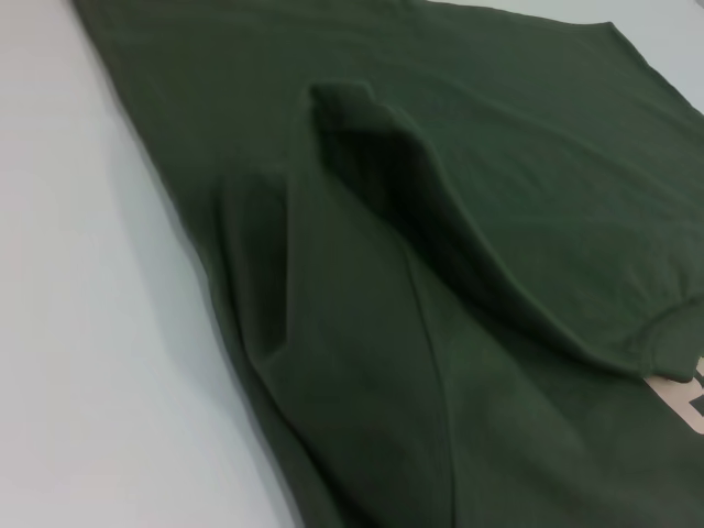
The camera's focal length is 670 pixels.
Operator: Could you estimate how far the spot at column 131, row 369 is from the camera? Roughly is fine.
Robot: 8 in.
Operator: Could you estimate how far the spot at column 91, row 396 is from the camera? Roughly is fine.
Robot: 8 in.
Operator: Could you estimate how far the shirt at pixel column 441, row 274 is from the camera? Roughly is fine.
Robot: 12 in.
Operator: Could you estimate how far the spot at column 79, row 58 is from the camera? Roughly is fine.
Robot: 12 in.
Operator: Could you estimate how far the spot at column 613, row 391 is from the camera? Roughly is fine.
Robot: 11 in.
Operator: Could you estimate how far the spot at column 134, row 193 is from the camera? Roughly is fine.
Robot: 11 in.
